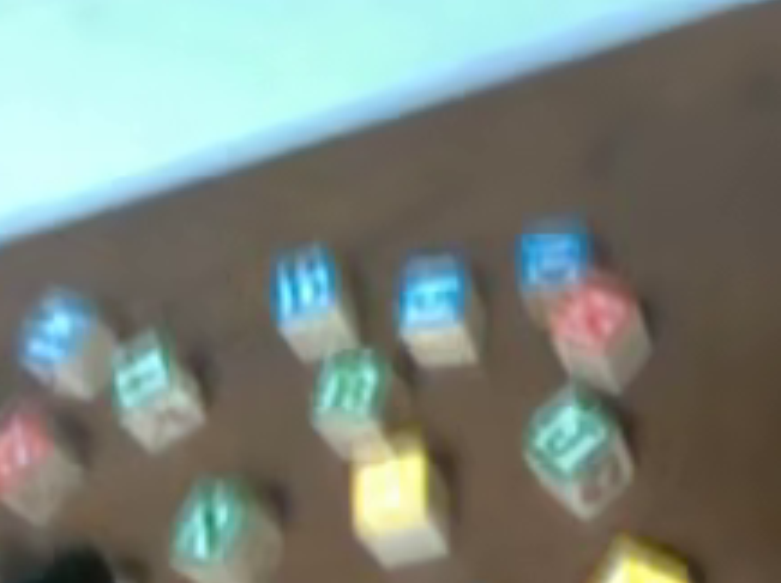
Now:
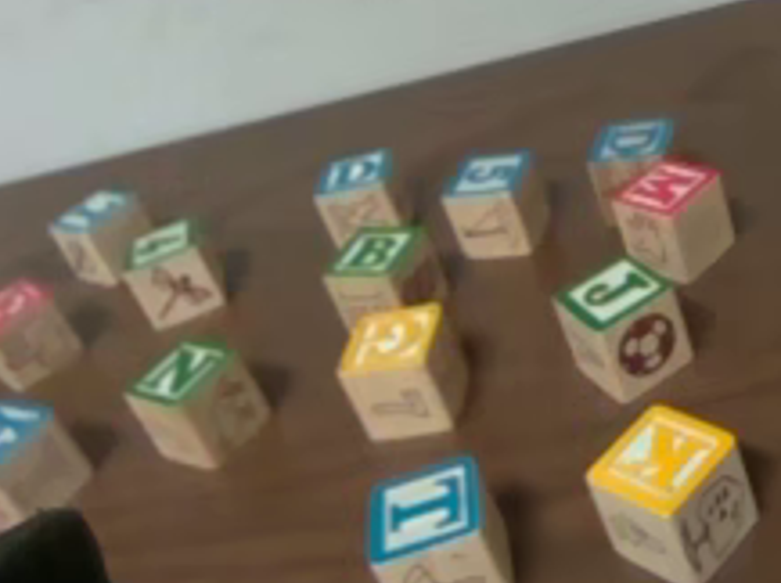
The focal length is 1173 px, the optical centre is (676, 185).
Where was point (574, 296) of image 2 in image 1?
[538, 444]
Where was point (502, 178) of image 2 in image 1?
[446, 305]
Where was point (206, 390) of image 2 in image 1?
[238, 547]
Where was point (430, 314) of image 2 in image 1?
[415, 456]
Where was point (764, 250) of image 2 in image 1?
[677, 348]
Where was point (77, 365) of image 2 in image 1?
[84, 490]
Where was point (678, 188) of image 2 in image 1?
[605, 324]
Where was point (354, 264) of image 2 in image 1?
[335, 407]
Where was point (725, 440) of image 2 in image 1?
[680, 578]
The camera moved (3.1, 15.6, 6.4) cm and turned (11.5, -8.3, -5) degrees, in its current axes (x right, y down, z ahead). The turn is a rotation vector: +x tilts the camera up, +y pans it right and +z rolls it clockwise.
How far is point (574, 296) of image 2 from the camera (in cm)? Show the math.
In image 1: (538, 444)
Lens distortion: small
With the camera's turn undone = (538, 444) rotated by (-11.5, 8.3, 5) degrees = (671, 696)
Disparity in y = 696 - 296 = 400 px
Pixels from centre = 696 - 185 = 511 px
Depth = (focal length · move down - pixels from centre · move ahead) / disparity = (1173 · 15.6 - 511 · 6.4) / 400 = (18298.8 - 3270.4) / 400 = 15028.4 / 400 = 37.6 cm
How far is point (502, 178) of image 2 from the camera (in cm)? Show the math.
In image 1: (446, 305)
Lens distortion: small
With the camera's turn undone = (446, 305) rotated by (-11.5, 8.3, 5) degrees = (593, 533)
Disparity in y = 533 - 178 = 355 px
Pixels from centre = 533 - 185 = 348 px
Depth = (focal length · move down - pixels from centre · move ahead) / disparity = (1173 · 15.6 - 348 · 6.4) / 355 = (18298.8 - 2227.2) / 355 = 16071.6 / 355 = 45.3 cm
